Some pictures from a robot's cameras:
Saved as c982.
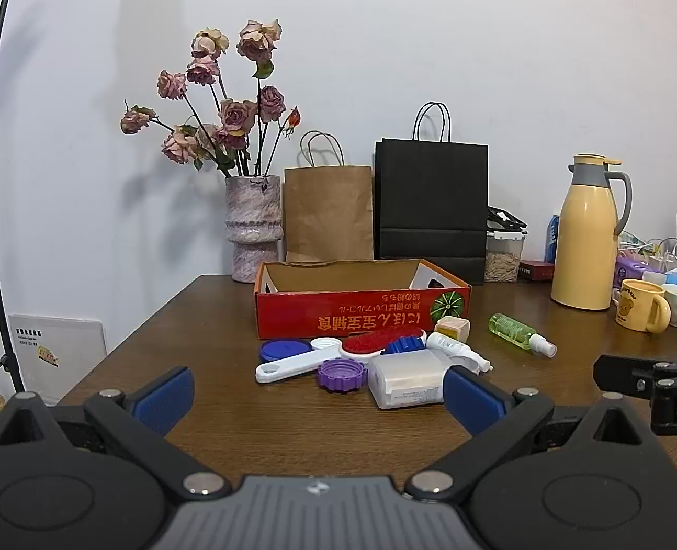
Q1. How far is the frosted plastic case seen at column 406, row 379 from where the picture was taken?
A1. 379 mm

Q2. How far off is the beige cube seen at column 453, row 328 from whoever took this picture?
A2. 528 mm

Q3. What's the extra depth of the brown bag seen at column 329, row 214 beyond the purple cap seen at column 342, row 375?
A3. 477 mm

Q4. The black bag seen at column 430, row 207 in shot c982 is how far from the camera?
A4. 851 mm

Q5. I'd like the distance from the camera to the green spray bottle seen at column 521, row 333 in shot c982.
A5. 518 mm

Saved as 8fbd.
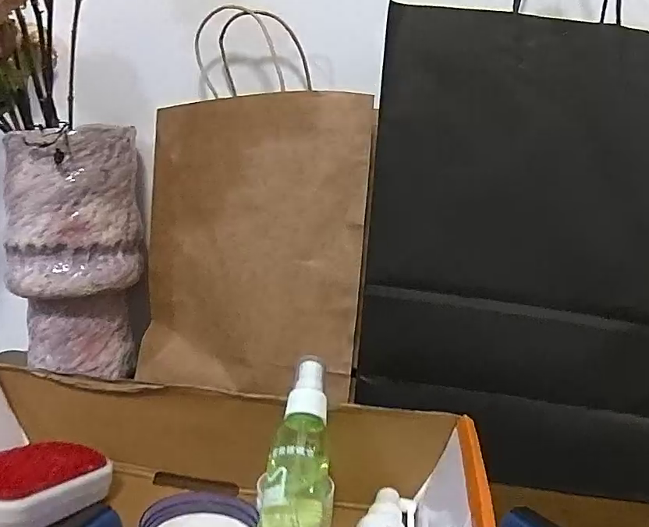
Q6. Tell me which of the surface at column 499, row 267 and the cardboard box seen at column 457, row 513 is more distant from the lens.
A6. The surface at column 499, row 267

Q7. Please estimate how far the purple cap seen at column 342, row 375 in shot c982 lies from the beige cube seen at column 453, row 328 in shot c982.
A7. 197 mm

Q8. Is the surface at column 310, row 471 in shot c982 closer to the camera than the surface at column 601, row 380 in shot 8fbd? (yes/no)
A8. Yes

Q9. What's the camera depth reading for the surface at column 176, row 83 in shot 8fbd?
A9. 534 mm

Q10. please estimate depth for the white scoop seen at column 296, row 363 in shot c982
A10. 443 mm

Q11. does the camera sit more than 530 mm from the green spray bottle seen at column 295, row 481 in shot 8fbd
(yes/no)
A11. No

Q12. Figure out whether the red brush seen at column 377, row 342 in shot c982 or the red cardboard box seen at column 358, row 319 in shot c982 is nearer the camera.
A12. The red brush

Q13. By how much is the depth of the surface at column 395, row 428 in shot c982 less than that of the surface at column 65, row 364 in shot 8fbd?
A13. 131 mm

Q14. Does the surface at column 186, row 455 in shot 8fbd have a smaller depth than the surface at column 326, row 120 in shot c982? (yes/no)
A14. Yes

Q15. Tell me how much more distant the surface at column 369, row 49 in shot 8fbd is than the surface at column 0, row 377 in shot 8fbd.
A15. 119 mm

